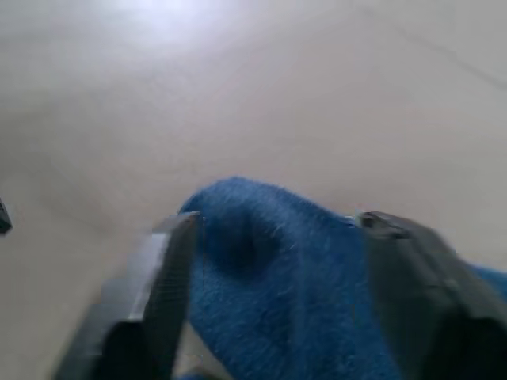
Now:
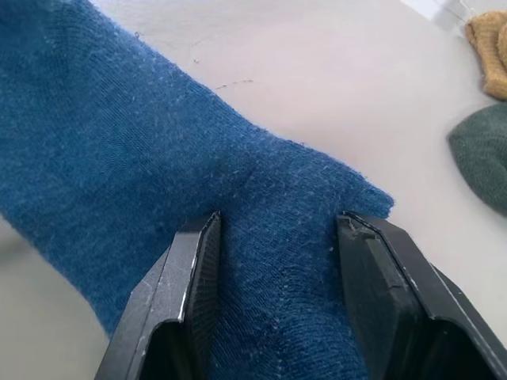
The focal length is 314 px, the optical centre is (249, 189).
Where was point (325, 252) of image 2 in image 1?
moved
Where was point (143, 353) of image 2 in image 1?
on the gripper
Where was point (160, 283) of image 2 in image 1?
moved
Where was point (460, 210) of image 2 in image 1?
out of view
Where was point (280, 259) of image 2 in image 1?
moved
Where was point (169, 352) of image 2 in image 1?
on the gripper
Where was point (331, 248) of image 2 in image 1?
moved
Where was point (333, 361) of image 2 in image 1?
moved
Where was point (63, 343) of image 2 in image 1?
out of view
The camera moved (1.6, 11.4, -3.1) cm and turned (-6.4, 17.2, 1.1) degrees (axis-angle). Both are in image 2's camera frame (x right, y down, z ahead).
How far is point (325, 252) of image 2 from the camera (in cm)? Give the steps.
Match in image 1: it moved, so can't triangulate
Estimated depth ≈ 9.1 cm
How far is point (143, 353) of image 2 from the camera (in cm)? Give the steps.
Match in image 1: it moves with the camera, so can't triangulate
Estimated depth ≈ 5.3 cm
